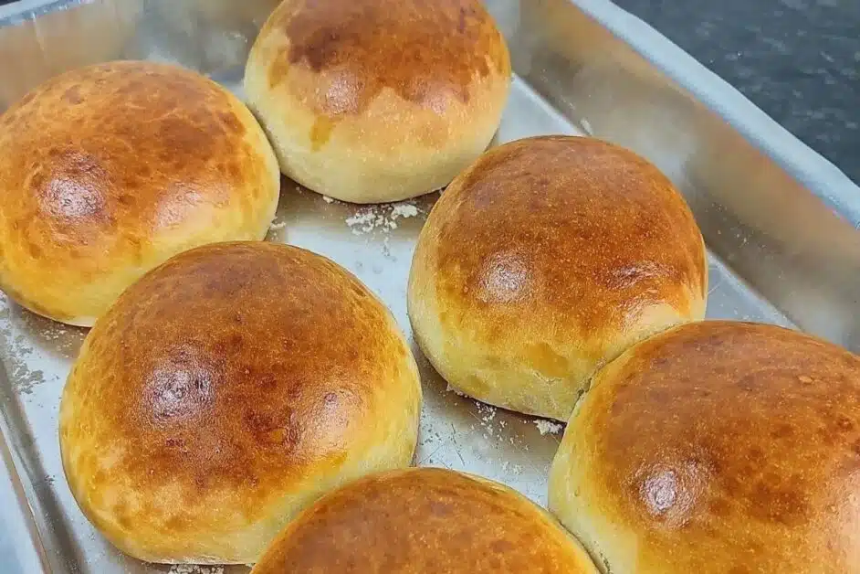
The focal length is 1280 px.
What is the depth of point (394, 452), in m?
0.36
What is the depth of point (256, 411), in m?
0.34
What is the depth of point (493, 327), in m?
0.38
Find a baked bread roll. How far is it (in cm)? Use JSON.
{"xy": [232, 401], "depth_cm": 33.5}
